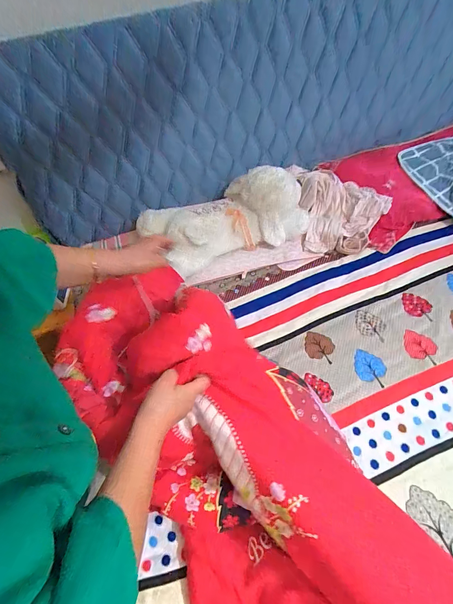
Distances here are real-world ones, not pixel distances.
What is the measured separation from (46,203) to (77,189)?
4.04 inches

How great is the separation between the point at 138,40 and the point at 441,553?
1119 millimetres

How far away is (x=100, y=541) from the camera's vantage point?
10.71 inches

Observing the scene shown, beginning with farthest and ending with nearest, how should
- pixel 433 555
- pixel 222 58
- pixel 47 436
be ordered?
1. pixel 222 58
2. pixel 433 555
3. pixel 47 436

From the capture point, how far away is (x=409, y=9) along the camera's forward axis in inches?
39.94

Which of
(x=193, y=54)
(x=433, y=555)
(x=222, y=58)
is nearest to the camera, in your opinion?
(x=433, y=555)

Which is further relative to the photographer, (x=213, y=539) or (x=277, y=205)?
(x=277, y=205)

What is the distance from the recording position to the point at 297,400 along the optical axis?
0.55 m

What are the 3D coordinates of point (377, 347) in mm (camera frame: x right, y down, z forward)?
(386, 116, 782)

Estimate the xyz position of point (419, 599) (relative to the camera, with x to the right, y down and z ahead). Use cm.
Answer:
(23.3, 36.0, 37.2)

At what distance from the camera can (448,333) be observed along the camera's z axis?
0.79 metres

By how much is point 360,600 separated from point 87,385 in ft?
1.67

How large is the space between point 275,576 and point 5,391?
0.53m

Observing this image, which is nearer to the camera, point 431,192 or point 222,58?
point 222,58

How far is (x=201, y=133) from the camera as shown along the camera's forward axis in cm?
87.3

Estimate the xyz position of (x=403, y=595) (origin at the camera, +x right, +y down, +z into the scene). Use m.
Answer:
(0.216, 0.358, 0.374)

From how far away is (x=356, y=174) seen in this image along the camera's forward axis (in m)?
1.08

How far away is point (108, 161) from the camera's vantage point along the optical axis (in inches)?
34.47

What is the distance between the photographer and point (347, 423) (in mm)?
686

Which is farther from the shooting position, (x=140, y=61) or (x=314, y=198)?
(x=314, y=198)

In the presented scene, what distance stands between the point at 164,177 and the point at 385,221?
710 millimetres

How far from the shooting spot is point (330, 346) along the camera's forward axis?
0.79 metres

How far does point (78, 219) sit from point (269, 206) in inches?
23.01
